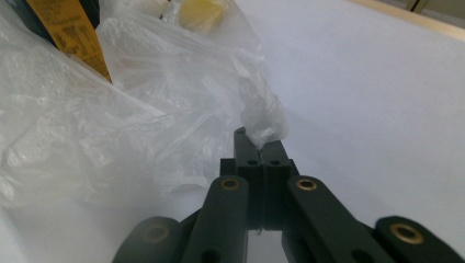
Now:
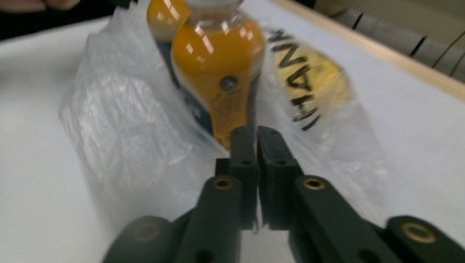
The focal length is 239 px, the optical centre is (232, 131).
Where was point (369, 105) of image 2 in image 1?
[259, 12]
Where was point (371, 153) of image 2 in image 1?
[260, 51]
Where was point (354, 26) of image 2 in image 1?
out of view
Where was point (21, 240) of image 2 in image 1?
out of view
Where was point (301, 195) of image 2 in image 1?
on the gripper
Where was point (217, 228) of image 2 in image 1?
on the gripper
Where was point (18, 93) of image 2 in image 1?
out of view
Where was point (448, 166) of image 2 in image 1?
[329, 49]
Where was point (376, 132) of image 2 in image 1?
[266, 32]
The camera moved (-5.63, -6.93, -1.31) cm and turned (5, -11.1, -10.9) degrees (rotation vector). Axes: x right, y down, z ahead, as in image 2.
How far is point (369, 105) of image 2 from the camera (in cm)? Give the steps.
Same point in image 1: (259, 12)
Lens distortion: small
Without the rotation = (259, 12) rotated by (-5, 11.1, 10.9) degrees = (326, 43)
Parallax in y = 43 - 105 = -62 px
Pixels from centre = 43 - 131 = -88 px
Depth = (focal length * move down - pixels from centre * move ahead) / parallax = (239 * (-6.93) - (-88) * (-1.31)) / (-62) = (-1656.27 - 115.28) / (-62) = -1771.55 / (-62) = 28.6 cm
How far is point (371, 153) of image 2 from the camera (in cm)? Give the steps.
Same point in image 1: (260, 51)
Lens distortion: small
Without the rotation = (260, 51) rotated by (-5, 11.1, 10.9) degrees = (320, 82)
Parallax in y = 82 - 153 = -71 px
Pixels from centre = 82 - 131 = -49 px
Depth = (focal length * move down - pixels from centre * move ahead) / parallax = (239 * (-6.93) - (-49) * (-1.31)) / (-71) = (-1656.27 - 64.19) / (-71) = -1720.46 / (-71) = 24.2 cm
